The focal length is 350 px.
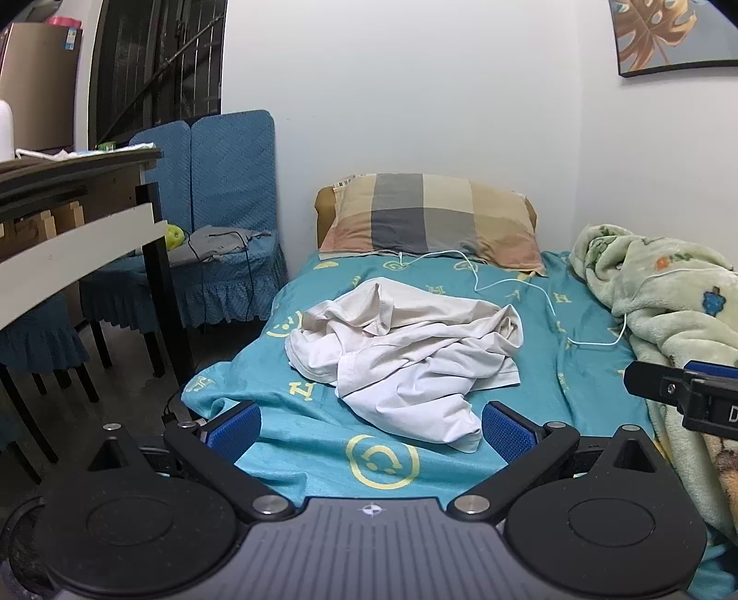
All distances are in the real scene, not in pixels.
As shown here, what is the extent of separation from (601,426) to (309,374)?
42.2 cm

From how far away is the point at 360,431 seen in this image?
14.97 inches

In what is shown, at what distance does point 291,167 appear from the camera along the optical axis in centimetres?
128.5

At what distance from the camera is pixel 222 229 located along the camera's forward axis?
1142mm

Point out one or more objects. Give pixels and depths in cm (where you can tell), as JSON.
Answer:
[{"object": "checked pillow", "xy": [428, 221], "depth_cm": 106.7}, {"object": "crumpled white garment", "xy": [405, 355], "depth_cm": 44.2}, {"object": "teal bed sheet", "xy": [383, 461], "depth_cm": 32.4}, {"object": "dark table", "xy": [115, 161], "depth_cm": 48.5}, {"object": "green fleece blanket", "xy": [669, 314]}, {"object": "white cable", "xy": [553, 304]}]

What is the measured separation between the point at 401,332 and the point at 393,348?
39mm

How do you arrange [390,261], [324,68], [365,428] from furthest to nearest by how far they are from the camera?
[324,68] → [390,261] → [365,428]

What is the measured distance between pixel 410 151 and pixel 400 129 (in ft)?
0.33

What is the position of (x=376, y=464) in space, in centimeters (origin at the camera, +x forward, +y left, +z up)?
(32.6, -0.4, -14.1)

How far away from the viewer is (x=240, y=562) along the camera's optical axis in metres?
0.04

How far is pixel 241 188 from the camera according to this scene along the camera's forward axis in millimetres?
1249

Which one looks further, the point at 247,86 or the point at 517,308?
the point at 247,86

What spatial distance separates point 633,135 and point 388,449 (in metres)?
1.32

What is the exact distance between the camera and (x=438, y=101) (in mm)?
1148

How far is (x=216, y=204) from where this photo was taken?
124.6cm

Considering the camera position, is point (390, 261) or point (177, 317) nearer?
point (177, 317)

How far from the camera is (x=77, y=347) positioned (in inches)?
32.88

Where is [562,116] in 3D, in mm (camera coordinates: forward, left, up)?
(1128, -826, 898)
